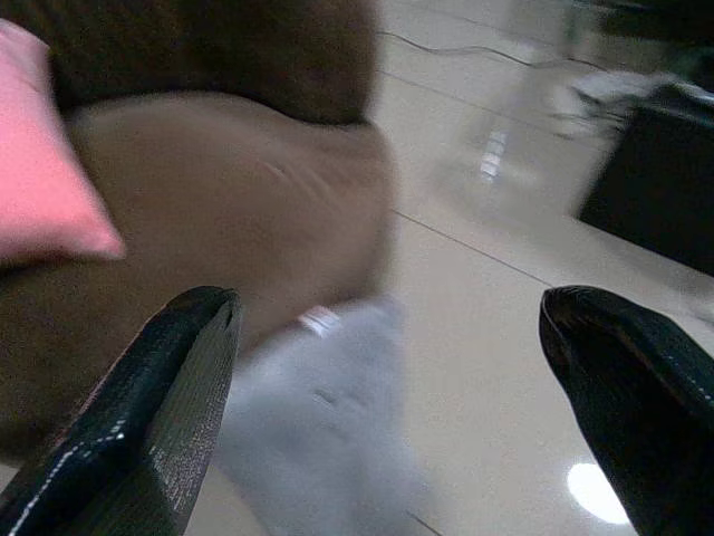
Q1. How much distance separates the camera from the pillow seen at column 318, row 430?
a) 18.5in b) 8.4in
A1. a)

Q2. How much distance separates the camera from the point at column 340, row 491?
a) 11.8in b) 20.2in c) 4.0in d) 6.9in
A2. b)

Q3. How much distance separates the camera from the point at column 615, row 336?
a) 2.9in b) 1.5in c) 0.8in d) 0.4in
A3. a)

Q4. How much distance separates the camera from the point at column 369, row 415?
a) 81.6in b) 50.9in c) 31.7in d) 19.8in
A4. d)

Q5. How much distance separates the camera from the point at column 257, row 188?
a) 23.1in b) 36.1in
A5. a)

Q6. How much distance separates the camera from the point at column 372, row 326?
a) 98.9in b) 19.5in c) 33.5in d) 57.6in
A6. b)

